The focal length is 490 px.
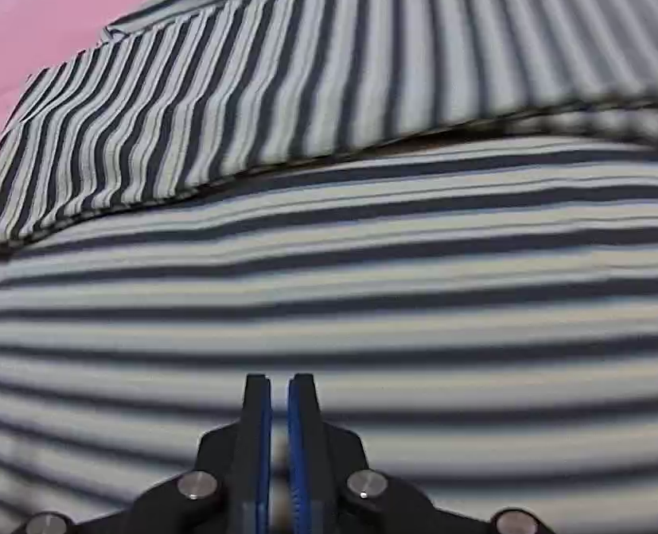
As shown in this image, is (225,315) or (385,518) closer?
(385,518)

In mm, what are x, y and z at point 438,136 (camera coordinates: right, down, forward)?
(46, -53, 191)

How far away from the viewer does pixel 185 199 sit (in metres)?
0.213

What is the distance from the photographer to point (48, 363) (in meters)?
0.190

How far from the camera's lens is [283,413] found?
0.141 metres

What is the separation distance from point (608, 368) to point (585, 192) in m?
0.064

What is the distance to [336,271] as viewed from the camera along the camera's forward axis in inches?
6.77

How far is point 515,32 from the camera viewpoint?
0.201 m

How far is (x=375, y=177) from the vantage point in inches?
7.40

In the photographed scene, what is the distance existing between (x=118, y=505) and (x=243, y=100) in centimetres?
18.7

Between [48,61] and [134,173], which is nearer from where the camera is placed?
[134,173]

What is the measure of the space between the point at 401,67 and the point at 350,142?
0.049 meters

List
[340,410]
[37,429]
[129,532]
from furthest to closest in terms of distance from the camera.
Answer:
[37,429] > [340,410] > [129,532]

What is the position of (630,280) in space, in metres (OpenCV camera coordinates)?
(0.100, 0.005, 0.139)

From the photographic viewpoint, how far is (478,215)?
16.7cm

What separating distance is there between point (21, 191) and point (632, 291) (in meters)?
0.309

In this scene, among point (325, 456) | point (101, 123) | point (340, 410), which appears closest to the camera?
point (325, 456)

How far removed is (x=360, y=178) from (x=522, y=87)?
0.266ft

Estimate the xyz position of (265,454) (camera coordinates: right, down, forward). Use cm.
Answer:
(-1.2, 3.8, 9.4)

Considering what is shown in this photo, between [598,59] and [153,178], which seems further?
[153,178]

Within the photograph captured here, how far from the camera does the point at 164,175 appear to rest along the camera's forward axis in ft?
0.725

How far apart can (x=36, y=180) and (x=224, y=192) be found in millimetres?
135

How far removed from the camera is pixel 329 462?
0.089 m
